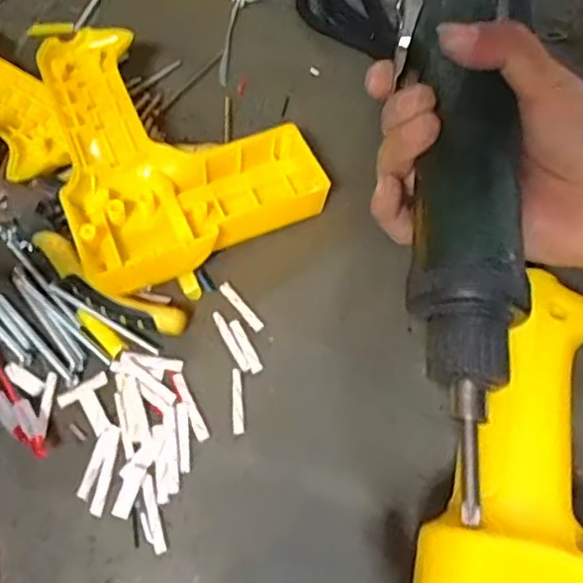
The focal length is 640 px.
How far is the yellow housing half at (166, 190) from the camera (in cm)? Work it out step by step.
Opposite edges: (60, 190), (331, 188)
Real size: about 13.9 cm
Size in the image = sqrt((331 - 60)^2 + (190 - 188)^2) = 271 px
Distance = focal length * real size / size in the image = 640 * 13.9 / 271 = 32.8 cm
